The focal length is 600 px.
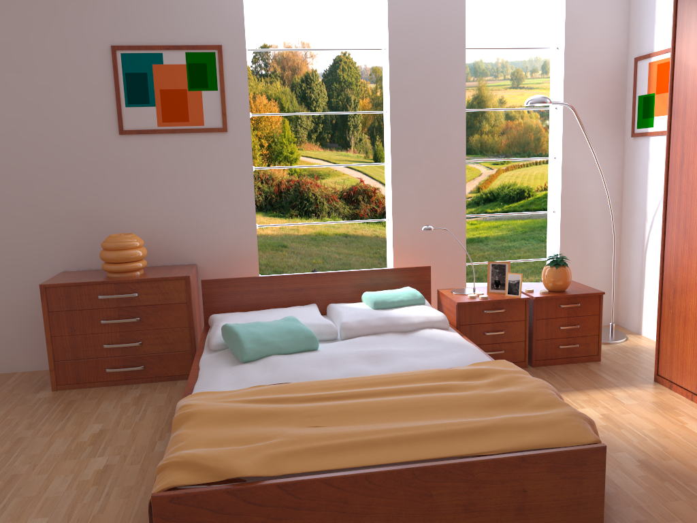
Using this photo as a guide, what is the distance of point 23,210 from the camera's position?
3642 mm

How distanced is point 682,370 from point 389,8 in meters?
2.68

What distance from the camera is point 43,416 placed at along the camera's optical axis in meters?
3.09

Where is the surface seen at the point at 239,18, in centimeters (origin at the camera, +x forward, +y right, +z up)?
(366, -66, 147)

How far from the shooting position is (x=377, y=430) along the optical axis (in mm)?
2032

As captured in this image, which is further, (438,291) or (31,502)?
(438,291)

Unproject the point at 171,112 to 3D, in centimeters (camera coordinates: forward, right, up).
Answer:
(368, -108, 91)

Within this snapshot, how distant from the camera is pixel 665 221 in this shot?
313 centimetres

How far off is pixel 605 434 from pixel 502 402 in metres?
0.77

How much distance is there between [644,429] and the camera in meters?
2.72

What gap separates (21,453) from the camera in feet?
8.81

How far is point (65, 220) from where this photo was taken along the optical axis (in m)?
3.69

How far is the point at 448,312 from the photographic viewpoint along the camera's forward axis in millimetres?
3563

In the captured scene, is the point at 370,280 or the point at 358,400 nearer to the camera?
the point at 358,400

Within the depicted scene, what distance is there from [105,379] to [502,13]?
4745 millimetres

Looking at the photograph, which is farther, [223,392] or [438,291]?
[438,291]

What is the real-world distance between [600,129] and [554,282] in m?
1.29

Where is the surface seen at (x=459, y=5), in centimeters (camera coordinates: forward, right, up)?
(386, 71, 164)

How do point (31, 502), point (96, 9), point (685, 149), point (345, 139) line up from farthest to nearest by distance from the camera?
point (345, 139) > point (96, 9) > point (685, 149) > point (31, 502)

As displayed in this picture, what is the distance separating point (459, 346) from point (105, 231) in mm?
2268

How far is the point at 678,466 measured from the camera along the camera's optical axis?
238cm

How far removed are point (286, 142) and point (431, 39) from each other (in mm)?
2311

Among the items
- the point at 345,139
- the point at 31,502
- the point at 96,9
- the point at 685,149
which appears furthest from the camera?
the point at 345,139
